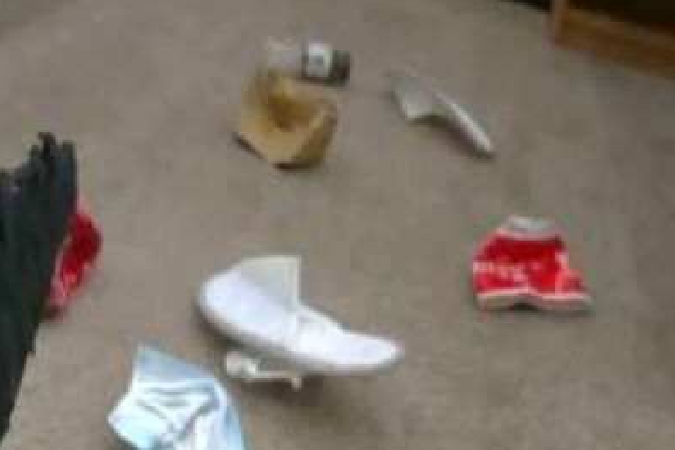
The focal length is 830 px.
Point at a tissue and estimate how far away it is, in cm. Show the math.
Position in the image: (180, 418)
Endpoints: (108, 416), (241, 416)
Apparent span = 241 − 108 = 133 px
True span ≈ 12.0 cm
Distance from the camera = focal length × true span ÷ apparent span = 830 × 12.0 ÷ 133 = 74.9 cm
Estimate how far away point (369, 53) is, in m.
1.77
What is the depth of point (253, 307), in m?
0.89
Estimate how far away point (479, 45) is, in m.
2.00
